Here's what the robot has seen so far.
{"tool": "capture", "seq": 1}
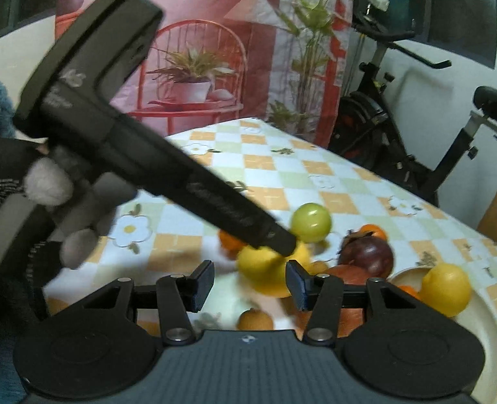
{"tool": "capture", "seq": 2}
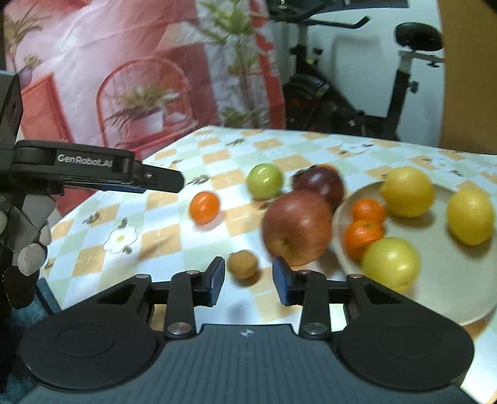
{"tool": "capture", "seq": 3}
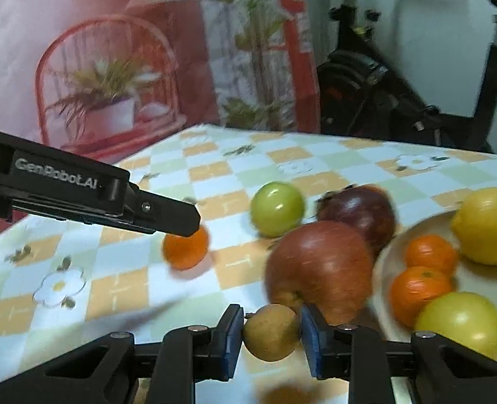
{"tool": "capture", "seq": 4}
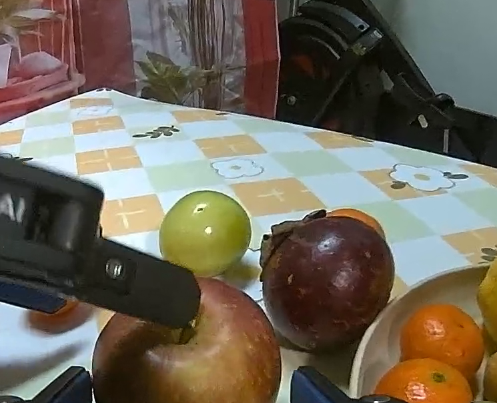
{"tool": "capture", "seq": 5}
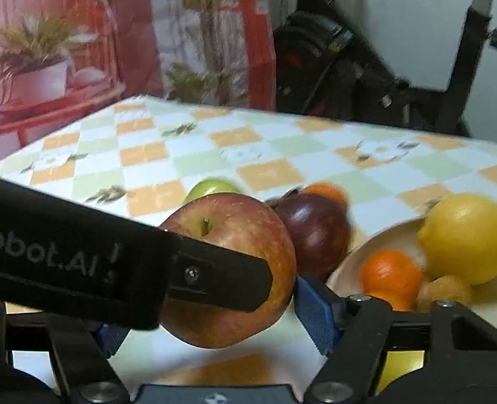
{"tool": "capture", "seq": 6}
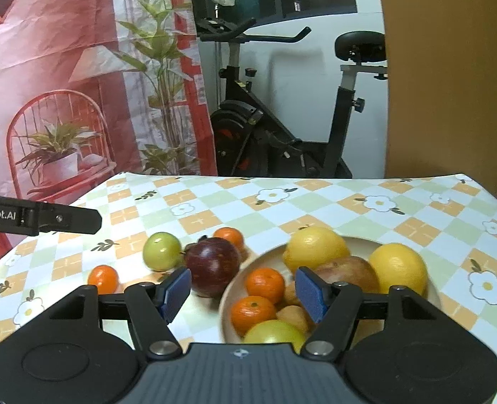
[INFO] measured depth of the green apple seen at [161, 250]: 0.287 metres
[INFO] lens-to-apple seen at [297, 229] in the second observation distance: 0.172 metres
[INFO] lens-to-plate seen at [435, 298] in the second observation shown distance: 0.133 metres
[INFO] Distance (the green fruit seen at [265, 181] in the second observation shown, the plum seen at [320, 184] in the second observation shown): 0.077 metres
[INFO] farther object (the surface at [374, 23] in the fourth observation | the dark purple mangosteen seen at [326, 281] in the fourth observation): the surface at [374, 23] in the fourth observation
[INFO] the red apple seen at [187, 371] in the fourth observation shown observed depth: 0.127 metres
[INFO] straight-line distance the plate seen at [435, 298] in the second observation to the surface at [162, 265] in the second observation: 0.267 metres
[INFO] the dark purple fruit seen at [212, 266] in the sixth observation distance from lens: 0.238 metres
